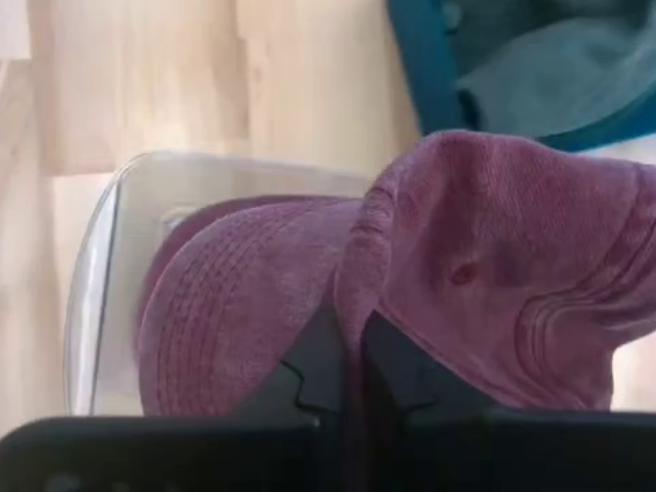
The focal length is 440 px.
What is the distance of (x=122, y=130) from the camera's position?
11.77 inches

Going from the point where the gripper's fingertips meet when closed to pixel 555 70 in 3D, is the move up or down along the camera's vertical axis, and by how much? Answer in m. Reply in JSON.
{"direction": "up", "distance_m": 0.120}

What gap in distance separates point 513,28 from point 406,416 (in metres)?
0.30

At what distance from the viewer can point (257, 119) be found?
1.067ft

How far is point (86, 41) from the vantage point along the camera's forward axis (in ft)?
0.97

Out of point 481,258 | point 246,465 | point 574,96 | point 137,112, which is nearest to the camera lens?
point 246,465

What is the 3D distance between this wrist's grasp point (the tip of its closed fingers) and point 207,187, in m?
0.23

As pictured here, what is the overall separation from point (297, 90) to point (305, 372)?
0.982ft

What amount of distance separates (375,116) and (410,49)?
0.176 ft

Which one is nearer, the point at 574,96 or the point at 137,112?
the point at 574,96

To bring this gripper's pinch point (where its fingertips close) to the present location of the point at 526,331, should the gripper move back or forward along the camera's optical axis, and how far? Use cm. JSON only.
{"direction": "forward", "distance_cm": 4.2}

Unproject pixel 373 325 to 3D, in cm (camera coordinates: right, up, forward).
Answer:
(0.9, -1.6, 9.1)

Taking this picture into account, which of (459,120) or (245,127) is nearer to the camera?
(459,120)

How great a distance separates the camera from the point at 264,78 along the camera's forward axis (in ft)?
1.08

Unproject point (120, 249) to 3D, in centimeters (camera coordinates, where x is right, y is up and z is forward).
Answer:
(-14.2, -0.2, 29.6)

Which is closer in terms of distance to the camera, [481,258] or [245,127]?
[481,258]

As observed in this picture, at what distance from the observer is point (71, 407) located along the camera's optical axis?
0.930ft

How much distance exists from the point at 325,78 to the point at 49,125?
0.653 ft

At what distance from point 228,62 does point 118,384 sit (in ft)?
0.79

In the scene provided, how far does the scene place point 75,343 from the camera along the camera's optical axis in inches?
11.25

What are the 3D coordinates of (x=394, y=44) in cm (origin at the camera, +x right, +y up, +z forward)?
(5.2, 16.1, 35.7)

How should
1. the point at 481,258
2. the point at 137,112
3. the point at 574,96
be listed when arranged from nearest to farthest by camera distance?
1. the point at 481,258
2. the point at 574,96
3. the point at 137,112

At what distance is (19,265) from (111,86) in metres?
0.14

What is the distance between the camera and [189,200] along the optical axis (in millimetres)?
309

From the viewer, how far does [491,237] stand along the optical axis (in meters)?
0.14

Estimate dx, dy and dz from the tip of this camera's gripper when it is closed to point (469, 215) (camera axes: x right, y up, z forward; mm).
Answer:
(38, 28, 25)

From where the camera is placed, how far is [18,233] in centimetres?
27.8
